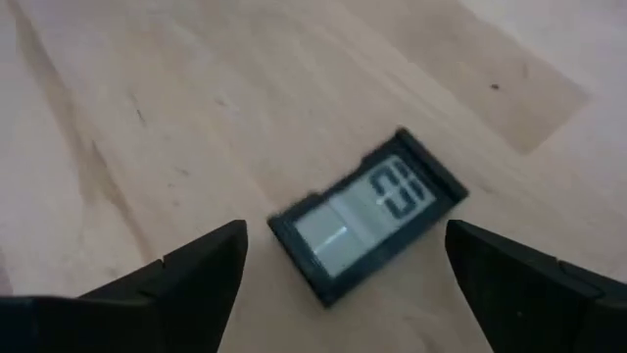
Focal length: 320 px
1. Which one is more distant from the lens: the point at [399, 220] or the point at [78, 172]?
the point at [78, 172]
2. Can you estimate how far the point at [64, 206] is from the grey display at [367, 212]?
4.8 inches
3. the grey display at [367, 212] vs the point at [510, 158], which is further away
the point at [510, 158]
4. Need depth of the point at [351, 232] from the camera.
4.3 inches
